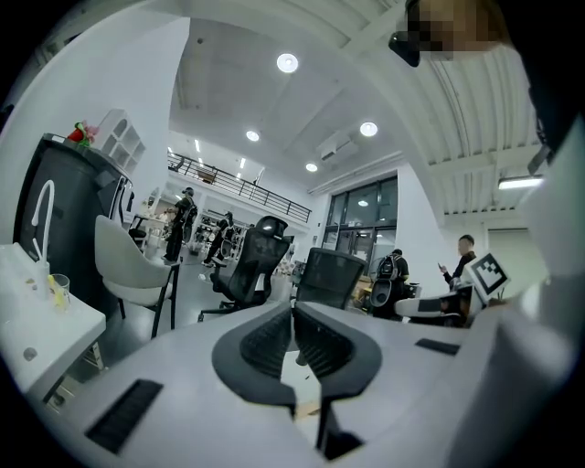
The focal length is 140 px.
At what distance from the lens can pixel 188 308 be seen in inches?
47.00

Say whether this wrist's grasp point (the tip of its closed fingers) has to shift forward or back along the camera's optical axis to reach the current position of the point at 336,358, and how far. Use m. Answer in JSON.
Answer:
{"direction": "back", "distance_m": 0.048}

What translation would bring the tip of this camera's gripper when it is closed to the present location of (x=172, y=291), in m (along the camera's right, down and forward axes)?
(-0.734, 0.293, 0.540)

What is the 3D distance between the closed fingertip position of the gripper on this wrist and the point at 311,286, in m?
1.071

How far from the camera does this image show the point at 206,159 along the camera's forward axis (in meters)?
5.919

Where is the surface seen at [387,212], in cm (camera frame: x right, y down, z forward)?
(331.4, -75.9, 420.2)

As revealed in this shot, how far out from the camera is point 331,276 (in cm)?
107.3

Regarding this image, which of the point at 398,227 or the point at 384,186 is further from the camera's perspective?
the point at 384,186

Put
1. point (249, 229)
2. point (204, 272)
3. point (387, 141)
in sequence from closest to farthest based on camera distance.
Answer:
1. point (249, 229)
2. point (204, 272)
3. point (387, 141)

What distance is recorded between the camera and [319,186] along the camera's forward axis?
7.044 meters

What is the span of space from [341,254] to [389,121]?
1.446m

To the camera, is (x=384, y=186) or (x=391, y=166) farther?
(x=384, y=186)

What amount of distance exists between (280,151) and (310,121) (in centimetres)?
215.6

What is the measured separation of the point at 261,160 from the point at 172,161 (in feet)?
14.073

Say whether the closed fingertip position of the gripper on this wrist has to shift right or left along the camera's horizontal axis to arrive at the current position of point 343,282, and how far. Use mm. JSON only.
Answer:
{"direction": "right", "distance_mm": 423}

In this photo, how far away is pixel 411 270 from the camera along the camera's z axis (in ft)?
8.972

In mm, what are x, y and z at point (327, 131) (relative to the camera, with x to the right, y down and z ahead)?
(1410, -4038, 4560)

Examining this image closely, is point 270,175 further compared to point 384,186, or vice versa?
point 270,175

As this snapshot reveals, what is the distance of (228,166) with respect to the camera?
6289 mm

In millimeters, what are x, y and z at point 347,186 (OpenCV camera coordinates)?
(2513, -2167, 5730)

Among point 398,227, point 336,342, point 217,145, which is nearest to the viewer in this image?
point 336,342

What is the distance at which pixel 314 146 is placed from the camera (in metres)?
5.441

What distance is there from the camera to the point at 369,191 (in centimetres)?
512.1

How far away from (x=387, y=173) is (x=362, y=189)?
142.1 centimetres

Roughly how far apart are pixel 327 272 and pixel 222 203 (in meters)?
5.784

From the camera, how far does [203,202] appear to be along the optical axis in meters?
5.069

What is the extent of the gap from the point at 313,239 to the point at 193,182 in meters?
6.081
